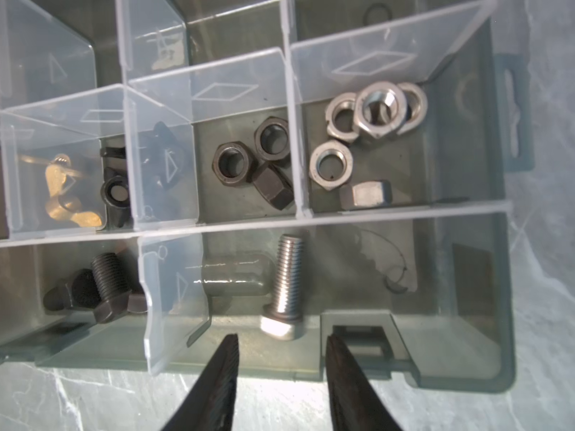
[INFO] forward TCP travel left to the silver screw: 1.9 inches
